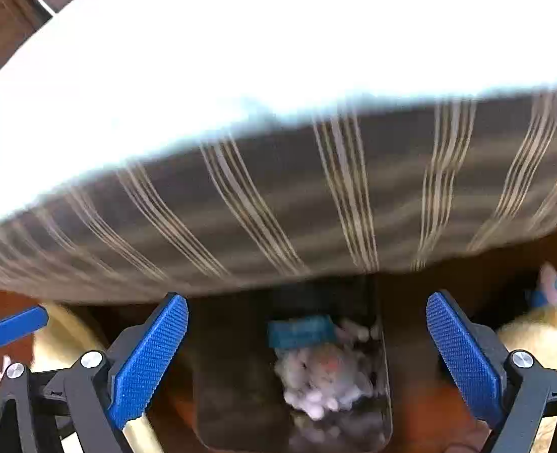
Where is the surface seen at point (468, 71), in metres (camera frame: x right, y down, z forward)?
(0.055, -0.045, 0.070)

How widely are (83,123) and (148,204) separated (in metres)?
0.046

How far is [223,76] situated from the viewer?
0.088 metres

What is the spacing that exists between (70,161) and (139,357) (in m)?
0.089

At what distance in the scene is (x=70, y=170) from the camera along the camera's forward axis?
113mm

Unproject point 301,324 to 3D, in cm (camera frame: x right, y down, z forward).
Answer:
(3.3, 14.4, 44.3)

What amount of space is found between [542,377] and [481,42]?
9.5 cm

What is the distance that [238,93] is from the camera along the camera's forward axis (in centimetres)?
8.9

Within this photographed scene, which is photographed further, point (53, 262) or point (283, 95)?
point (53, 262)

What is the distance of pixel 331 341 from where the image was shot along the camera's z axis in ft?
1.392

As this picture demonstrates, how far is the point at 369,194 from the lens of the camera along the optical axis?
0.118 metres

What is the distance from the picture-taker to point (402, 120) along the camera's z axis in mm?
86

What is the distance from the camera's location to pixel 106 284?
0.213 meters

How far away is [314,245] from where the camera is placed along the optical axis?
0.153m

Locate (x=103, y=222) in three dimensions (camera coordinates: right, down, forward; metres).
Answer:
(-0.087, -0.001, 0.136)

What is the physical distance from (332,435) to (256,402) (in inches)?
5.02

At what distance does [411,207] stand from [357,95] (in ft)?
0.215

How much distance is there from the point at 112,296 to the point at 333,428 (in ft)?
1.127

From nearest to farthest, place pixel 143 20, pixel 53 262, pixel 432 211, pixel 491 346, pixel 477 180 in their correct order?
pixel 491 346 → pixel 143 20 → pixel 477 180 → pixel 432 211 → pixel 53 262

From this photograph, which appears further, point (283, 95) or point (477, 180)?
point (477, 180)

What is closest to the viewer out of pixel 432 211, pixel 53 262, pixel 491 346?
pixel 491 346

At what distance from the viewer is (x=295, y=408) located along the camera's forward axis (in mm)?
420

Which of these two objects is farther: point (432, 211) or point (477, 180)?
point (432, 211)
